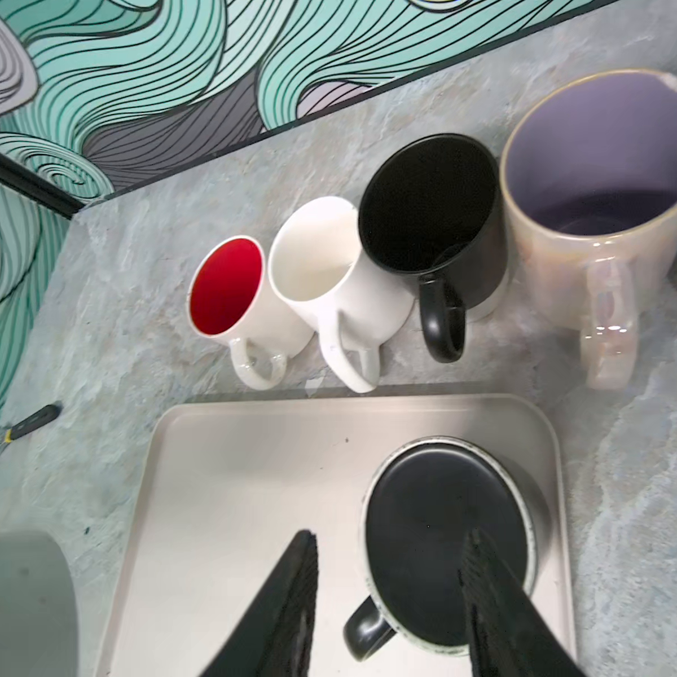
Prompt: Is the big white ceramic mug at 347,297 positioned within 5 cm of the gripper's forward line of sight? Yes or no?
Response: yes

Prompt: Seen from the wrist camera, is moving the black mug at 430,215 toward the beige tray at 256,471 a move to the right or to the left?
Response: left

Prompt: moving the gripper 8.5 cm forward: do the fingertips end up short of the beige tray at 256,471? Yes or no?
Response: yes

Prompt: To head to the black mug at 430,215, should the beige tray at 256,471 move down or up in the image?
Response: up

